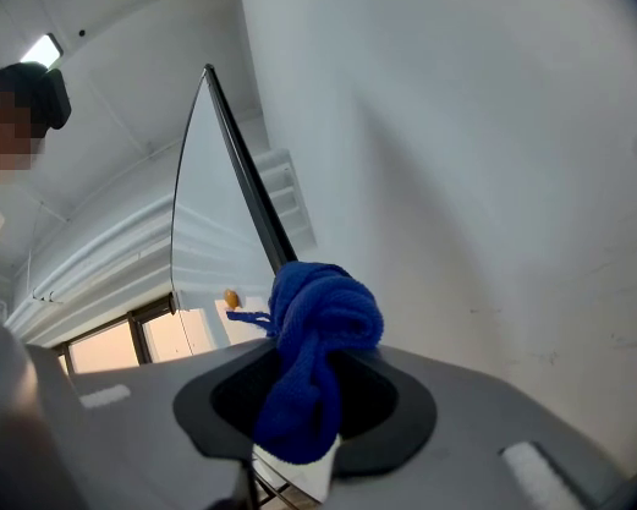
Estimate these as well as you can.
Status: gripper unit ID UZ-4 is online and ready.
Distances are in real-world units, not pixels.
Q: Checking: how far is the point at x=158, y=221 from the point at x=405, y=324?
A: 54.4 inches
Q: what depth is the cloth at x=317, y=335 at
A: 3.7 inches
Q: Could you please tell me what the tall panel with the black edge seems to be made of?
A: It seems to be made of a smooth, glossy material, possibly glass or a coated board, with a black frame along its edge.
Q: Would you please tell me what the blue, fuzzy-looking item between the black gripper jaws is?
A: It appears to be a rolled or bunched-up cloth, such as a small towel.
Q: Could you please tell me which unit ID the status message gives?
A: The unit ID is UZ-4.
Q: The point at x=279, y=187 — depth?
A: 47.4 inches
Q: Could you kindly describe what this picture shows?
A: A black gripper holds a bunched blue item in a room with white walls, with a tall black-edged panel, windows and part of a person with a blurred face in the background.
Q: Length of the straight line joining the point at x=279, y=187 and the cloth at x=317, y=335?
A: 49.1 inches
